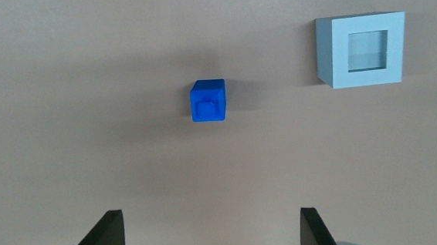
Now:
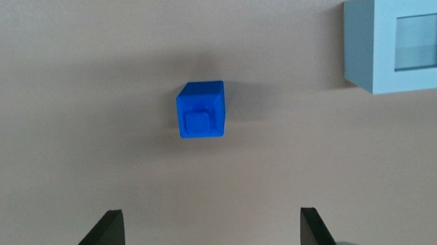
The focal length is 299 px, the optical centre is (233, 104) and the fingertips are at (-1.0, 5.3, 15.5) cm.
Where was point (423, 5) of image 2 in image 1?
[367, 25]
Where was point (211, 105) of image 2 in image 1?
[216, 97]
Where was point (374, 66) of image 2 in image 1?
[334, 68]
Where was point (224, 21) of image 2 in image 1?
[225, 33]
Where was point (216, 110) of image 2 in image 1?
[219, 100]
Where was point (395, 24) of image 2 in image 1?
[347, 38]
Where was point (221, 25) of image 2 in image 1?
[223, 37]
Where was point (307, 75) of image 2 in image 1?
[289, 74]
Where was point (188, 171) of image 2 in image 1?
[196, 149]
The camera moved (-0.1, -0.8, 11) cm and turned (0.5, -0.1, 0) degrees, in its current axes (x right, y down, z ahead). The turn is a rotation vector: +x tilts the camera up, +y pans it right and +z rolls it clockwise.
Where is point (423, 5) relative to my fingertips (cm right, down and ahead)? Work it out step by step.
Same point in image 1: (367, 25)
Lens distortion: small
Corrected for the turn = (367, 25) rotated by (-0.5, 0.1, 0) degrees = (367, 28)
Shift in x = 367 − 423 = -56 px
Pixels from centre = 367 − 233 = 134 px
Depth = (focal length × move right − pixels from centre × move ahead) ÷ shift = (299 × (-0.1) − 134 × 11) ÷ (-56) = (-29.9 − 1474) ÷ (-56) = -1503.9 ÷ (-56) = 26.9 cm
Right of the camera ≈ 17.4 cm
Down from the camera ≈ -9.0 cm
From the fingertips = (right, down, depth) − fingertips = (17.4, -9.0, 26.9) − (-1.0, 5.3, 15.5) = (18.4, -14.3, 11.4) cm
Would closing now pinch that exact spot? no
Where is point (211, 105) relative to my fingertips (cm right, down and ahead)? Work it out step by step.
Same point in image 1: (216, 97)
Lens distortion: small
Corrected for the turn = (216, 97) rotated by (-0.5, 0.1, 0) degrees = (217, 100)
Shift in x = 217 − 211 = 6 px, too small to triangulate
Estimated depth ≈ 29.8 cm
Right of the camera = (x − centre x) × depth ÷ focal length = (211 − 233) × 29.8 ÷ 299 = -2.2 cm
Down from the camera = (y − centre y) × depth ÷ focal length = (105 − 104) × 29.8 ÷ 299 = 0.1 cm
From the fingertips = (right, down, depth) − fingertips = (-2.2, 0.1, 29.8) − (-1.0, 5.3, 15.5) = (-1.2, -5.2, 14.3) cm
Would closing now pinch that exact spot? no
